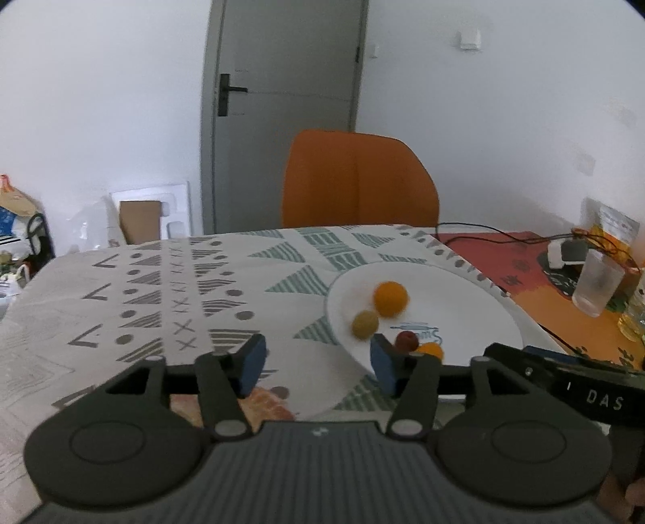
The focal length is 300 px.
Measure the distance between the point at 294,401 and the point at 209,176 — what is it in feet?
5.01

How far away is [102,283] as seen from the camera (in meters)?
0.32

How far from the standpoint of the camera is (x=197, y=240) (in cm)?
44.6

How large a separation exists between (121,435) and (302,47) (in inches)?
70.03

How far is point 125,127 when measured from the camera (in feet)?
3.90

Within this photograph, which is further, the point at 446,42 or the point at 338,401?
the point at 446,42

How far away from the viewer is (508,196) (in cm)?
83.5

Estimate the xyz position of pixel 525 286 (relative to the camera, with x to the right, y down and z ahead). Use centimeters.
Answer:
(36.1, 3.0, 43.5)

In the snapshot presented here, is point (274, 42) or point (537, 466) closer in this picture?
point (537, 466)

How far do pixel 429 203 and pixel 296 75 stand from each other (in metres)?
1.14

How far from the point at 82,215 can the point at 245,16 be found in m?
1.34

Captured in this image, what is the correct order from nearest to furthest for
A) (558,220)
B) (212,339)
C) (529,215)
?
(212,339), (558,220), (529,215)

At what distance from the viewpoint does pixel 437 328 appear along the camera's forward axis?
307 millimetres

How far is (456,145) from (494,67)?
364mm

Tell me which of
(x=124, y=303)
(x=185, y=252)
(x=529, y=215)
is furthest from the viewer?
(x=529, y=215)

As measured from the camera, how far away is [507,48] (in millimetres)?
655

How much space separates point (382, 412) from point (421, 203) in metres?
0.71

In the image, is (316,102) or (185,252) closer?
(185,252)

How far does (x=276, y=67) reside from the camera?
1.33 meters

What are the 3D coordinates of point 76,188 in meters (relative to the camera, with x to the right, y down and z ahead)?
(-1.342, -0.445, 1.203)

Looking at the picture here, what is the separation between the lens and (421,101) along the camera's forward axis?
44.40 inches

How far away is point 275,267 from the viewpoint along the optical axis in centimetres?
39.0

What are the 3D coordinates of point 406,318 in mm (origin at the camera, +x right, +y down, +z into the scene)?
(95, 54, 319)
